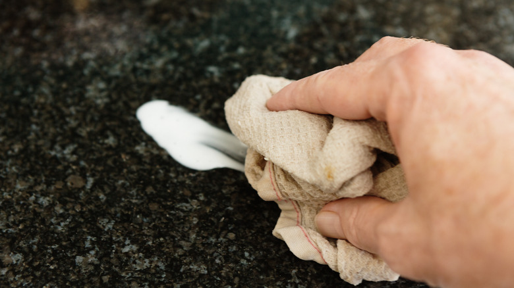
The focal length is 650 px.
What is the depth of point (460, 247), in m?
0.264
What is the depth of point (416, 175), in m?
0.280
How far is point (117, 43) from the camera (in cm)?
46.0
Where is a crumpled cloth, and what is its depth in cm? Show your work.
Location: (314, 171)
Edge pixels: (244, 81), (397, 278)
Apparent span = sqrt((397 - 244)**2 + (278 - 81)**2) = 249 px
True span ~ 12.6 cm
Depth = focal length * true span / apparent span = 650 * 12.6 / 249 = 32.9 cm
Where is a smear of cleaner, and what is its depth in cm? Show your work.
Location: (191, 138)
Edge pixels: (137, 110), (244, 166)
Apparent span = sqrt((244 - 137)**2 + (166 - 110)**2) = 121 px
True span ~ 7.5 cm
Depth = focal length * true span / apparent span = 650 * 7.5 / 121 = 40.3 cm
